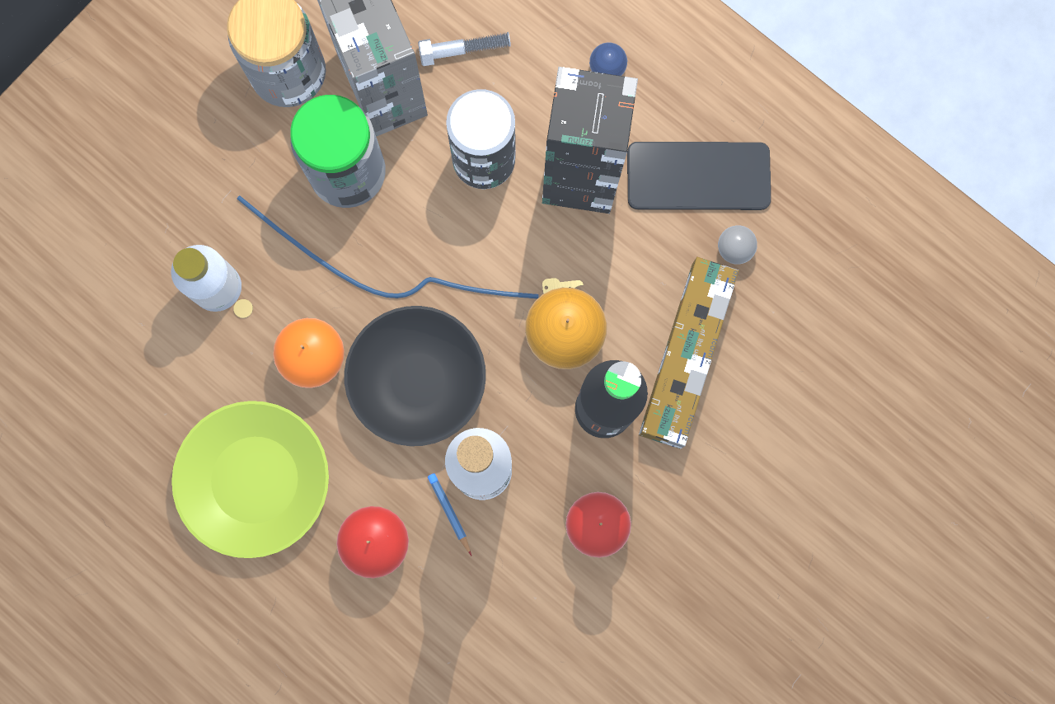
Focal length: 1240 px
(1) What is the distance between the camera and the bottle at [479, 463]?
1. 2.15 m
2. 4.49 m
3. 1.03 m
Solution: 3
(2) If I'm looking through this camera, how far away is the surface at [644, 105]?
1. 0.75 m
2. 0.42 m
3. 0.24 m
4. 1.32 m
Solution: 4
(3) how far away is the surface at [453, 55] from the camera in this shot
1. 1.93 m
2. 1.31 m
Solution: 2
(4) camera to the bolt at [459, 47] distance pls
1. 0.81 m
2. 1.30 m
Solution: 2
(5) In this image, is the key at [558, 284] over 0.6 m away from the camera?
1. No
2. Yes
Solution: 2
